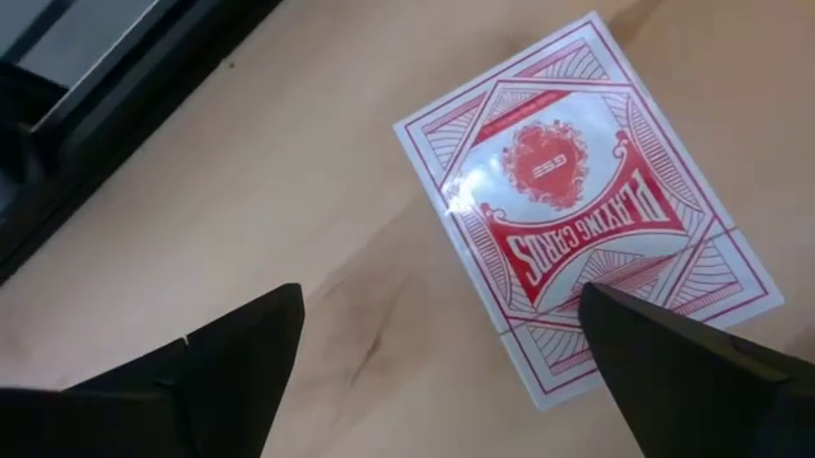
**What's the image-vertical offset of the card from the gripper's line in the wrist camera, in inches?**
Roughly 0.6 in up.

**What advance is still needed to bring the fingertips level with the card, in inches?**
0.5 in forward.

**Relative to the gripper, how far over to the left or right is the card, in inches?**
It's 1.6 in to the right.

